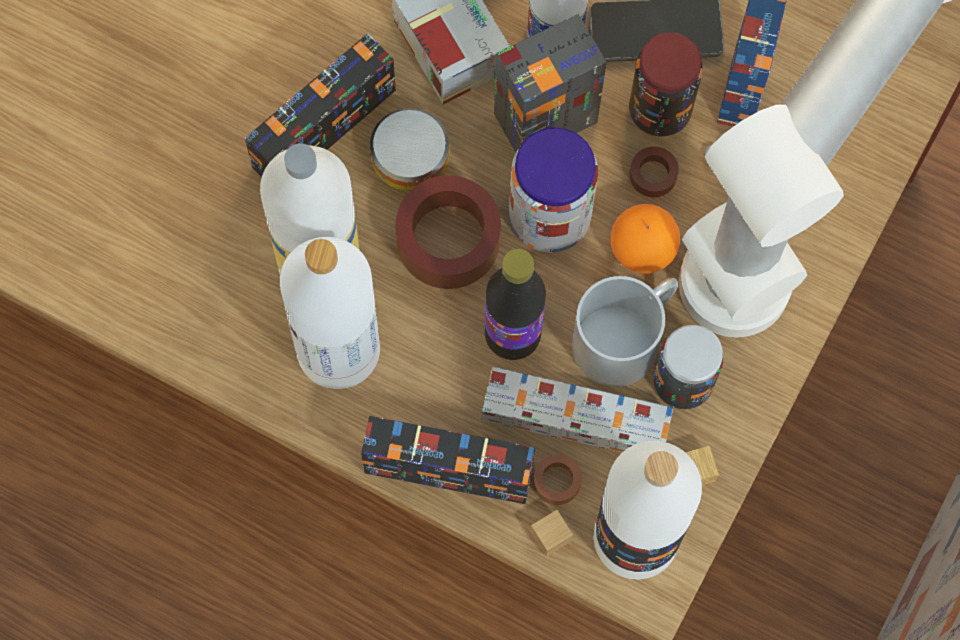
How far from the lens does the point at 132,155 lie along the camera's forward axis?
96.81 inches

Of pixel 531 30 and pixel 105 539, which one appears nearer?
pixel 531 30

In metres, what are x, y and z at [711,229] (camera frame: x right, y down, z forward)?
(0.235, -0.092, 2.301)

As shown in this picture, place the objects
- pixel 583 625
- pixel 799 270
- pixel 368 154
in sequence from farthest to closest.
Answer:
1. pixel 583 625
2. pixel 368 154
3. pixel 799 270

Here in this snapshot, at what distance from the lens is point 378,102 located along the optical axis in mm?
2469

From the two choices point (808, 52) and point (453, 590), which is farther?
point (453, 590)

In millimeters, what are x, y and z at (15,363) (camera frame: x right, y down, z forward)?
(-636, 60, 3109)

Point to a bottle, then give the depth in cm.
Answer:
[307, 199], 216.1 cm

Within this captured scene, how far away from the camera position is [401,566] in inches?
119.33

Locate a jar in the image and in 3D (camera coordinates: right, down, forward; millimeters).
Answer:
(552, 189), at (73, -132, 2289)

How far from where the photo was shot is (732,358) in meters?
2.40

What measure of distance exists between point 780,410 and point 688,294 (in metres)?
0.15

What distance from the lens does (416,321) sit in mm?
2406

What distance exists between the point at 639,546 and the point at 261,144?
586 millimetres

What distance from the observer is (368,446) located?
227.5 cm

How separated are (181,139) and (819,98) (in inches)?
28.91

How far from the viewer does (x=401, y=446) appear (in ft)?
7.47

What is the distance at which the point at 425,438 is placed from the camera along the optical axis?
7.474 ft

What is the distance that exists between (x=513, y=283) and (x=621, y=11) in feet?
1.48
